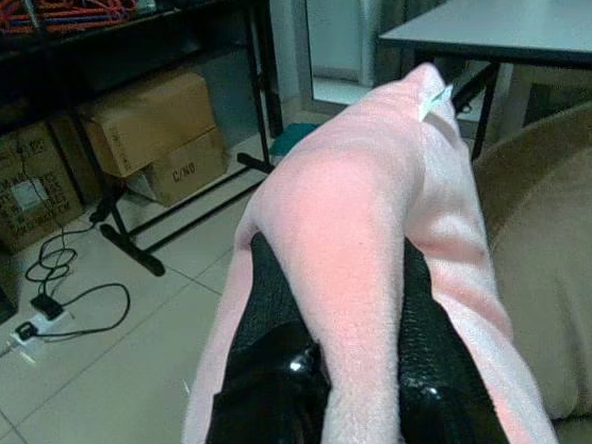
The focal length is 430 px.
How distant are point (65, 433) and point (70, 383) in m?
0.122

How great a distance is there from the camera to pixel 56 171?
147.2 cm

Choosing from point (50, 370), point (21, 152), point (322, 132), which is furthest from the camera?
point (21, 152)

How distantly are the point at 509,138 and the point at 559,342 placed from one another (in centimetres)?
21.8

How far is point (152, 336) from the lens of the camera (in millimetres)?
1131

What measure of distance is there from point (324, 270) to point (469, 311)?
7.1 centimetres

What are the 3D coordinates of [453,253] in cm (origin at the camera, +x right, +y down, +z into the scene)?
(4.7, 0.9, 12.9)

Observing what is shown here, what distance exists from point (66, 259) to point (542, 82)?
1.505m

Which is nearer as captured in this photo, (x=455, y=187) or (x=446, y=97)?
(x=455, y=187)

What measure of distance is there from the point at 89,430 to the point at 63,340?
290 mm

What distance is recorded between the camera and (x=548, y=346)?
42.4cm

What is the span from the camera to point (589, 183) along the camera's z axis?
0.418 meters

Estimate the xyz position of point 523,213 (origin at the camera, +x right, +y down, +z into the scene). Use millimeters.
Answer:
(217, -8, 411)

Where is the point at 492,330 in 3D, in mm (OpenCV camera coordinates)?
(53, 29, 117)

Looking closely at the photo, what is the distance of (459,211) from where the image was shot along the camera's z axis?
0.135 meters

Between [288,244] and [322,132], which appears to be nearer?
[288,244]

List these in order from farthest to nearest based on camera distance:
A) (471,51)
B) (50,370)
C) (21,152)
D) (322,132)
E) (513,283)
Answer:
1. (21,152)
2. (50,370)
3. (471,51)
4. (513,283)
5. (322,132)

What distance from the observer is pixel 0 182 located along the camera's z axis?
134.8 cm

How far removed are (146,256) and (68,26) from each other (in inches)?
25.89

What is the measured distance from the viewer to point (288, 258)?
66mm

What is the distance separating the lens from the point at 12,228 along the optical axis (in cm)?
141.7

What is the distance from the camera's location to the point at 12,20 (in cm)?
105.3

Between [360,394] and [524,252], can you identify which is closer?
[360,394]
